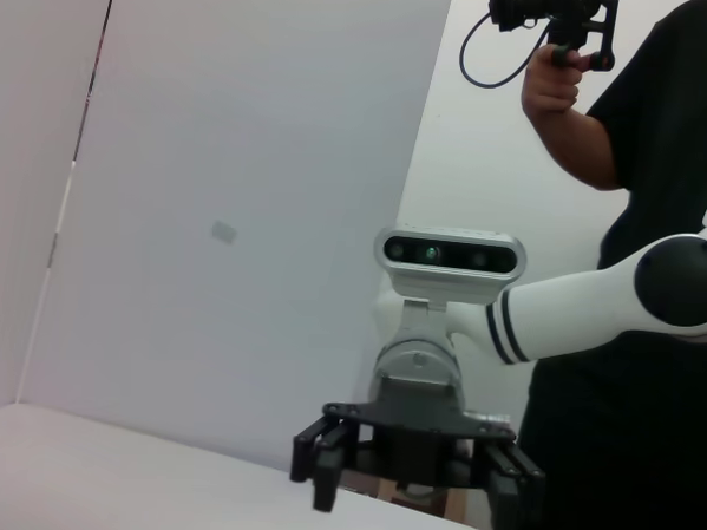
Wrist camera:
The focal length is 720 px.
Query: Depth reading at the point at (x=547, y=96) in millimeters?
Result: 794
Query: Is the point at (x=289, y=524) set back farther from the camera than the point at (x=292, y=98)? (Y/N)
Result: N
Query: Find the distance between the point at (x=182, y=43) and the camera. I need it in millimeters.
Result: 846
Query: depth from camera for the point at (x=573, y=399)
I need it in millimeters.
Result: 825
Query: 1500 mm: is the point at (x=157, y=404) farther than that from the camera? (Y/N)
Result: N
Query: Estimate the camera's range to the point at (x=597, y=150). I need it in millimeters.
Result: 867
